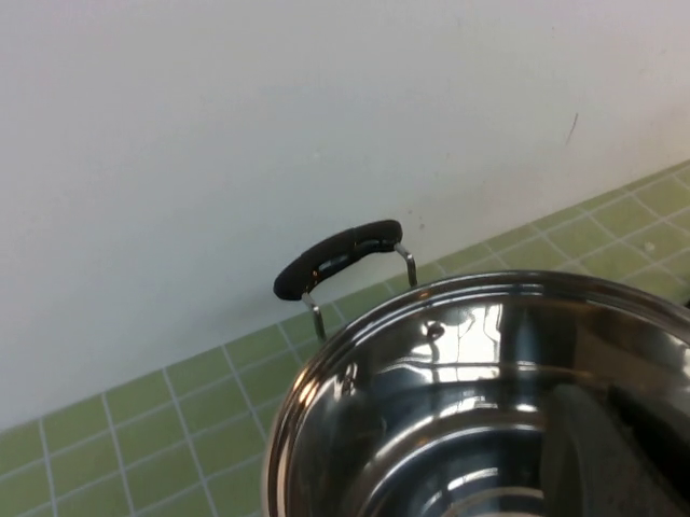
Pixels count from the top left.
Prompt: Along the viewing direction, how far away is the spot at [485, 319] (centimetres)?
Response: 39.9 centimetres

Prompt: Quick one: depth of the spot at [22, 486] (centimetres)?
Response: 47.9 centimetres

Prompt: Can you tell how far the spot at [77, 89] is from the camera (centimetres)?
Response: 38.5 centimetres

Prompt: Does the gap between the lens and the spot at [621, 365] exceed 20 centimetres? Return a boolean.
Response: true

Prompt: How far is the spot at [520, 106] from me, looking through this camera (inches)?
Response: 21.0 inches

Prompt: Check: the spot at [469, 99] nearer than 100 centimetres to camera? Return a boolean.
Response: true

